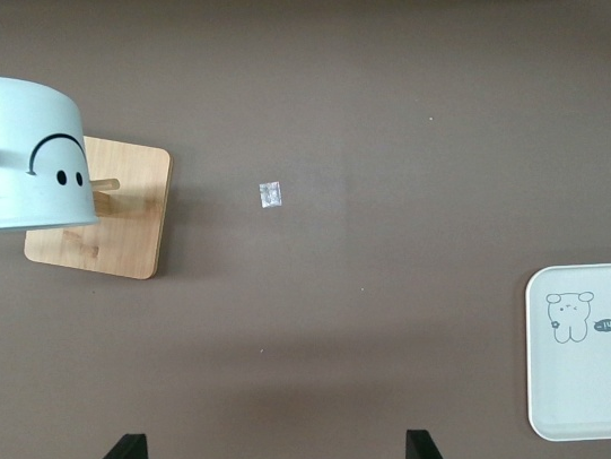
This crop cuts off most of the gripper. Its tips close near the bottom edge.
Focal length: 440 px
The small pale scrap: left or right of the hand?
Answer: left
Before grasping the white cup, does the gripper need to go left?
Answer: Yes.
